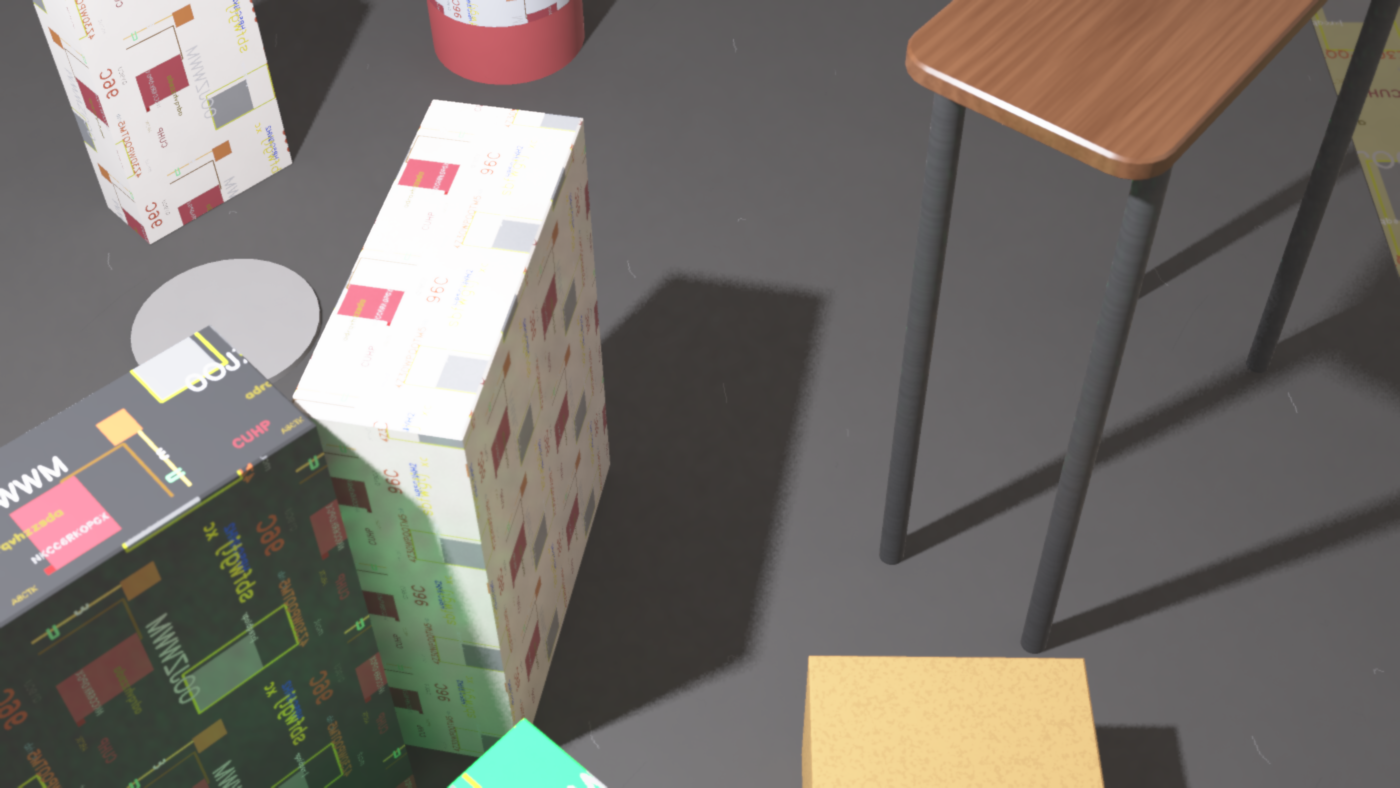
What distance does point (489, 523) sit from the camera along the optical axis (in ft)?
1.882

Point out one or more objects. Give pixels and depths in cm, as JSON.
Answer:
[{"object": "coaster", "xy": [238, 309], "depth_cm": 84.2}]

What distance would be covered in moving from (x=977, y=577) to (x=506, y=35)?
0.411 m

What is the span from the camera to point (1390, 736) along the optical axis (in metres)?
0.684

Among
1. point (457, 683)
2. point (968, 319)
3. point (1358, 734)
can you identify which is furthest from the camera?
point (968, 319)

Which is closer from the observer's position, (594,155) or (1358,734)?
(1358,734)

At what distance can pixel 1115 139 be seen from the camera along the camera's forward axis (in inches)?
19.47

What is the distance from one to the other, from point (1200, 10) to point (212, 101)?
516 millimetres

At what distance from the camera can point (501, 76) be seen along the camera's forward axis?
958mm

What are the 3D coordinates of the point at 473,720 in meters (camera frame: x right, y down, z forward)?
(-0.088, 0.127, 0.658)

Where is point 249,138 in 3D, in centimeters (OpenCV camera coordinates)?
(-23.5, -13.3, 88.7)

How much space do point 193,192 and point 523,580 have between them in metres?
0.358

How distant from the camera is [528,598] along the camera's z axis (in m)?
0.650

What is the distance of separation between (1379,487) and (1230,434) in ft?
0.224

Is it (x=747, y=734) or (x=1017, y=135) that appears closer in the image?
(x=747, y=734)

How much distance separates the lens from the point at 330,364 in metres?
0.545

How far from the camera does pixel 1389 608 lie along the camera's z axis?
724 millimetres

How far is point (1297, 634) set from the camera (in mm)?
716
